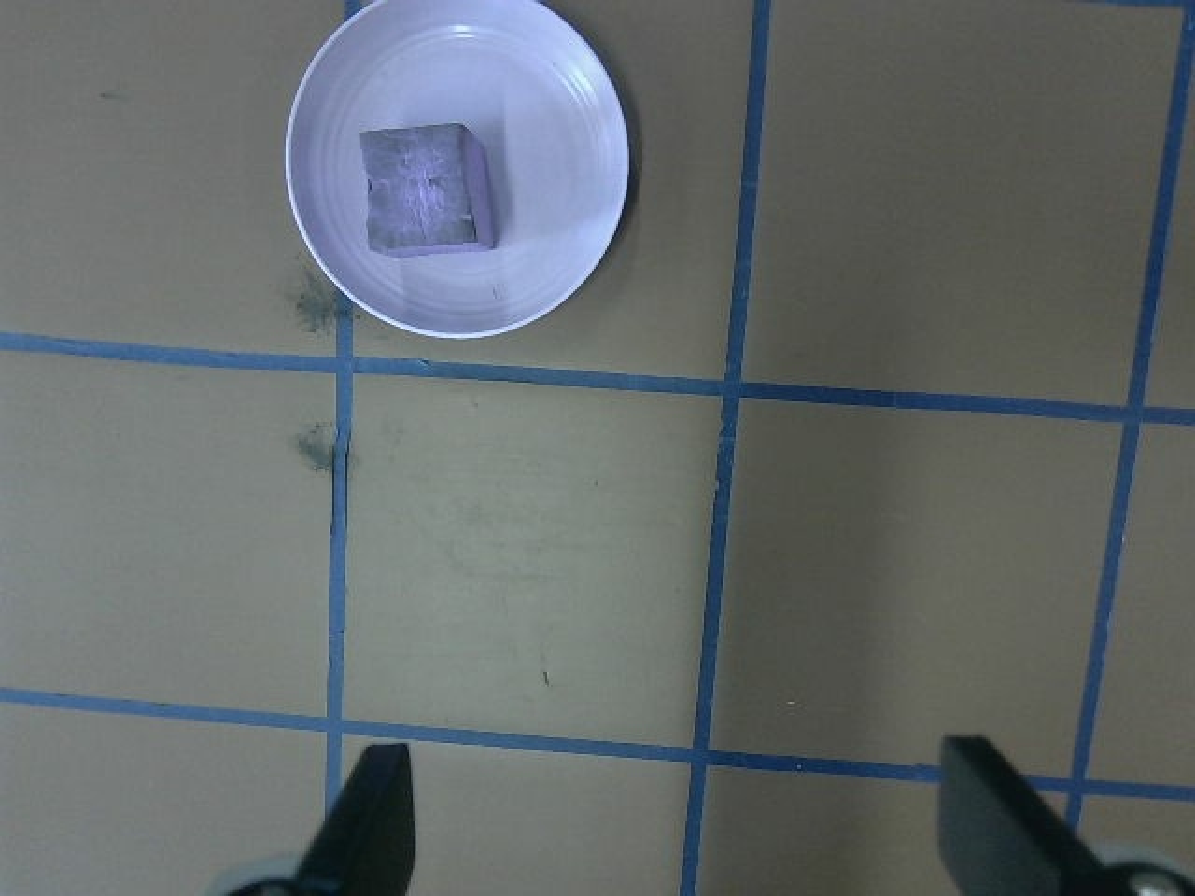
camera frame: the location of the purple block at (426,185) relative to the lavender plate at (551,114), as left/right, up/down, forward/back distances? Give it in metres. 0.064m to the left / 0.056m down / 0.047m back.
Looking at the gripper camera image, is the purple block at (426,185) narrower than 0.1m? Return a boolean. True
